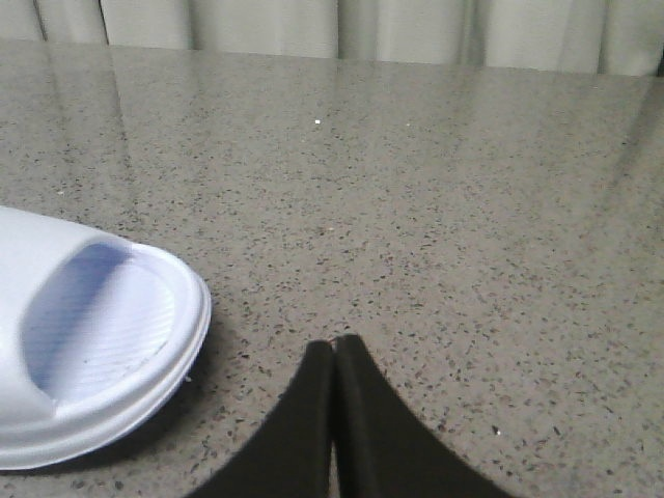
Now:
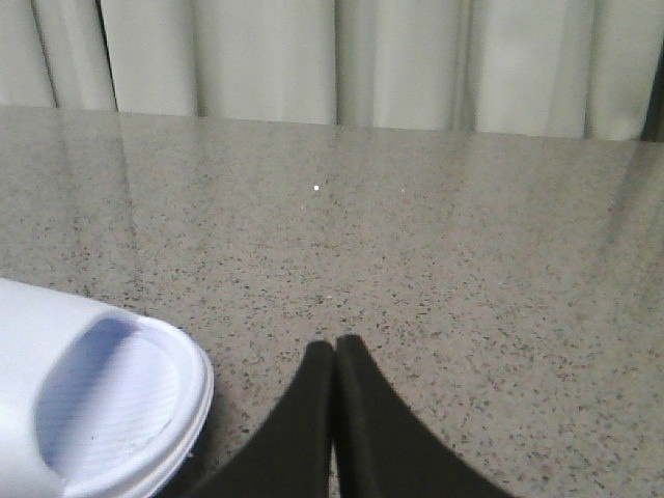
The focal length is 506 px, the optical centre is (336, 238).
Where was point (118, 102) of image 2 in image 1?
[109, 35]
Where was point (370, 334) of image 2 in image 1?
[373, 265]
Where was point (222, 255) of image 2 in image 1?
[219, 188]
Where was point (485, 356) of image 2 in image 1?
[492, 286]
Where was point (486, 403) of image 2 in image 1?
[492, 330]
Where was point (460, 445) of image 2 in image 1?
[465, 371]
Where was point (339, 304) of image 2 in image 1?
[341, 236]
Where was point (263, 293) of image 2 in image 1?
[262, 224]
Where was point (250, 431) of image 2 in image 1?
[250, 357]
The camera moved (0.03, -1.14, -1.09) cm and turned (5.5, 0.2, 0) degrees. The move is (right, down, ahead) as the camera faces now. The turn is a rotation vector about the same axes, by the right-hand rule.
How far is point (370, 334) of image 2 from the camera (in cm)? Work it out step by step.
Match in image 1: (373, 265)
Lens distortion: small
With the camera's turn undone = (373, 265) rotated by (-5.5, -0.2, 0) degrees = (372, 314)
Shift in y = 314 - 334 = -20 px
Pixels from centre = 314 - 238 = 76 px
Depth = (focal length * move down - pixels from centre * move ahead) / shift = (506 * (-1.14) - 76 * (-1.09)) / (-20) = (-576.84 - (-82.84)) / (-20) = -494 / (-20) = 24.7 cm
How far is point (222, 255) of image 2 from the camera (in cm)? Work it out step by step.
Match in image 1: (219, 188)
Lens distortion: small
With the camera's turn undone = (219, 188) rotated by (-5.5, -0.2, 0) degrees = (218, 237)
Shift in y = 237 - 255 = -18 px
Pixels from centre = 237 - 238 = -1 px
Depth = (focal length * move down - pixels from centre * move ahead) / shift = (506 * (-1.14) - (-1) * (-1.09)) / (-18) = (-576.84 - 1.09) / (-18) = -577.93 / (-18) = 32.1 cm
